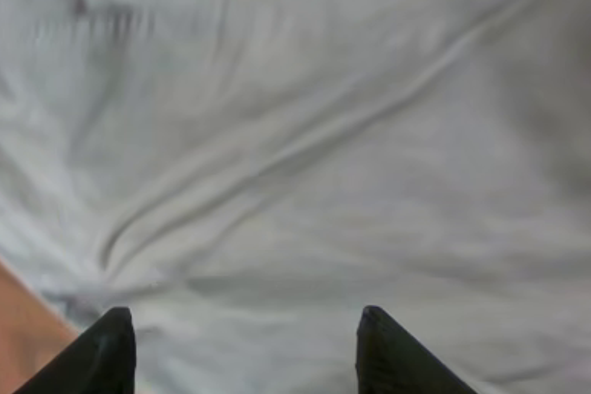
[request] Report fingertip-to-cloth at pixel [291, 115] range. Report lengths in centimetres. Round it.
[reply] 18
